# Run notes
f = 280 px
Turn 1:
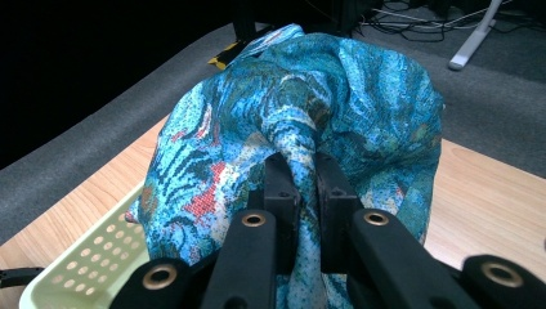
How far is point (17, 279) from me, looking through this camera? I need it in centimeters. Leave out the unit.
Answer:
30.7
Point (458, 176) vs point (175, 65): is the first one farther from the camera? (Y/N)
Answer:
N.
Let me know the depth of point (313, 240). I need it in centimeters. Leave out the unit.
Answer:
8.0
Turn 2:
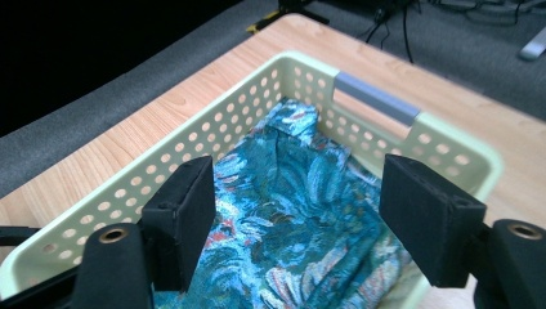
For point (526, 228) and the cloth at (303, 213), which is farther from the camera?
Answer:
cloth at (303, 213)
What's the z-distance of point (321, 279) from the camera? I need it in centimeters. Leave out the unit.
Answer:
20.1
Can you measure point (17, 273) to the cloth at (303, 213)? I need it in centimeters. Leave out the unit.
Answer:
21.0
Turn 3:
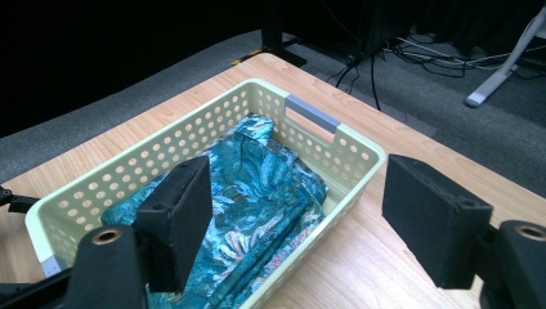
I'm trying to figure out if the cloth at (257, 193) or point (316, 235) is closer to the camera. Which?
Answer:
point (316, 235)
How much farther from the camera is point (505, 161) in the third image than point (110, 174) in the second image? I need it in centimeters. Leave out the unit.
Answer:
88.9
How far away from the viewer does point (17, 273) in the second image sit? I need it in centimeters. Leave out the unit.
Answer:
18.9
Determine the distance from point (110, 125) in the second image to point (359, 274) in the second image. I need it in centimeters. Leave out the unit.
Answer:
134.5
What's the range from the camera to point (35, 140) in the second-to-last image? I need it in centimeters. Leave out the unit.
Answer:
125.8
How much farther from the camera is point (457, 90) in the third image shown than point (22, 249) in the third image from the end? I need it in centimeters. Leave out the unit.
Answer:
118.0
